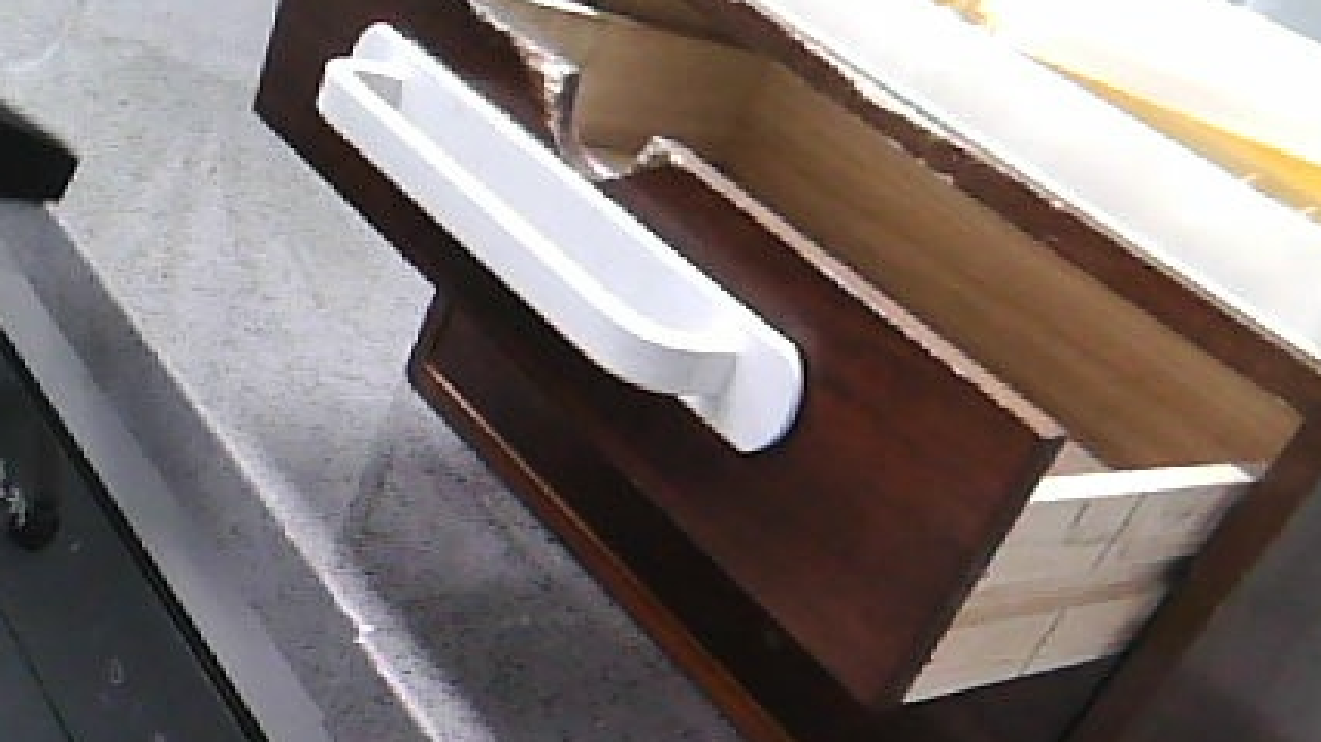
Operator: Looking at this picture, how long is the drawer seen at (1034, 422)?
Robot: around 33.3 cm
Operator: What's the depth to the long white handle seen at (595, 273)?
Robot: around 40.1 cm
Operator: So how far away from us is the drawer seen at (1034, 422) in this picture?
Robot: around 31.7 cm
